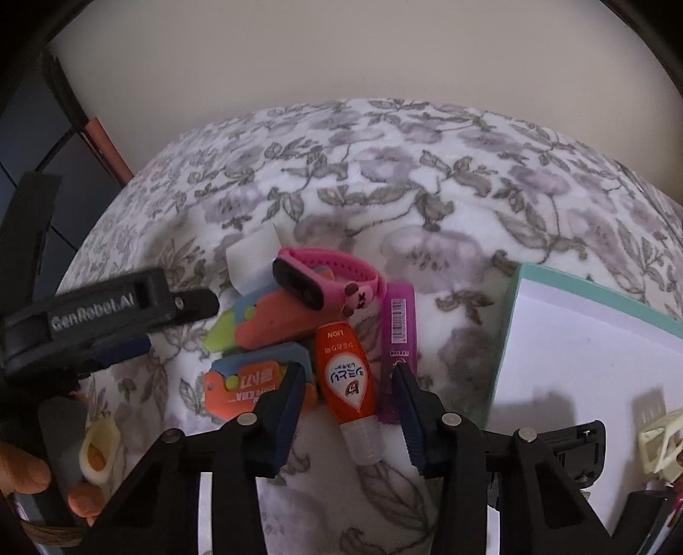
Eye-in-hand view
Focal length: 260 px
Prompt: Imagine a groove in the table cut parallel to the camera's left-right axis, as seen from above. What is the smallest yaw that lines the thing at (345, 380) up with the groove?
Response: 77 deg

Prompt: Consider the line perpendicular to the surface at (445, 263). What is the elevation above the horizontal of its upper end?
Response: 90 deg

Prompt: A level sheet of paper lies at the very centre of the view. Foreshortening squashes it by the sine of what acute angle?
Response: 55 deg

